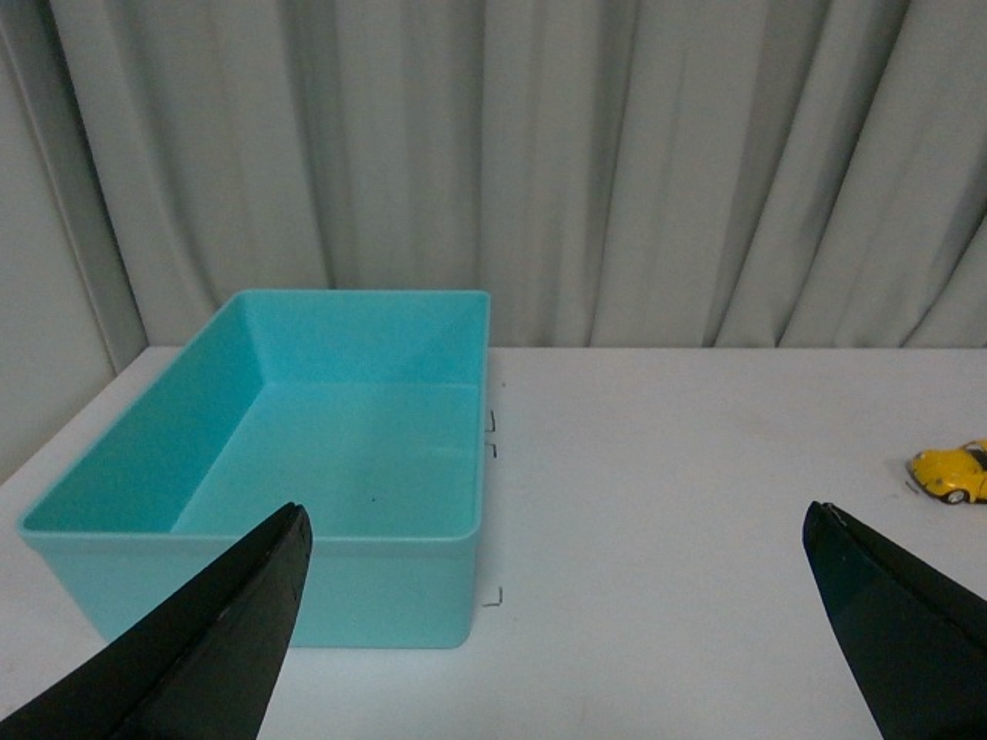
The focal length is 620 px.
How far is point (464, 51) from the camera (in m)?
0.50
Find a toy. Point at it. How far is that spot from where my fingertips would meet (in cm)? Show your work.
Where the fingertips would meet: at (547, 508), depth ~ 10.2 cm
Toy: at (952, 470), depth ~ 47.5 cm
Ahead = object depth - fingertip depth = 47.5 - 10.2 = 37.3 cm
Right of the fingertips ~ 34.9 cm
Down from the fingertips ~ 5.0 cm
Distance = sqrt(ahead**2 + right**2 + down**2) = sqrt(37.3**2 + 34.9**2 + 5.0**2) = 51.3 cm
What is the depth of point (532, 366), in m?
0.68
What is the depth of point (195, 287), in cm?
61.1
